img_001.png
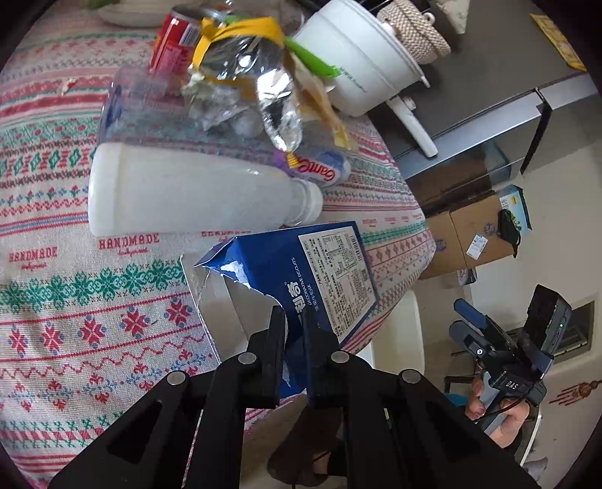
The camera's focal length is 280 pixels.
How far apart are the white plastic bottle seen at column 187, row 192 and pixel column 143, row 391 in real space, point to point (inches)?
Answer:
Close to 5 inches.
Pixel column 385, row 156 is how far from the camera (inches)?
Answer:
Its depth is about 17 inches.
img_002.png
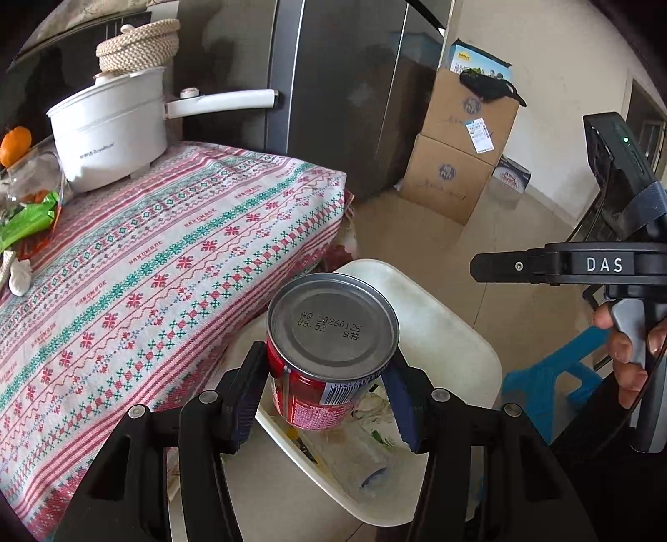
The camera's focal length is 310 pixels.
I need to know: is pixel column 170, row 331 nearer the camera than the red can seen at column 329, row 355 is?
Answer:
no
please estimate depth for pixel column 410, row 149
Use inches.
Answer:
Estimated at 40 inches.
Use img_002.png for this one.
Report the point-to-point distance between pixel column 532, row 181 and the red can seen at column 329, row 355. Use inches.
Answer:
The distance is about 109 inches.
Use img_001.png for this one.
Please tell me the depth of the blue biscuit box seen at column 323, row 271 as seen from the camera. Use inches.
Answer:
5 inches, roughly.
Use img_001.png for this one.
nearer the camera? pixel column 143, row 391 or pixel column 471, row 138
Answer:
I'd say pixel column 143, row 391.
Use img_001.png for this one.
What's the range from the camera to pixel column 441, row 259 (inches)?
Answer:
Roughly 44 inches from the viewpoint.
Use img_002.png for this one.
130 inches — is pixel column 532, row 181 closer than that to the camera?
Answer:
yes
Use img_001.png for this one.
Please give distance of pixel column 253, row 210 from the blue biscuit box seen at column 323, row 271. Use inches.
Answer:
About 2 inches, straight-line.
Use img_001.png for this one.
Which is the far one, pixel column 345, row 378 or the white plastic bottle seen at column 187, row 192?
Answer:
The white plastic bottle seen at column 187, row 192, I'd say.
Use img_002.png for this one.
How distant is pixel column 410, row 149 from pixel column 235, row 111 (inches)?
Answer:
Looks like 32 inches.
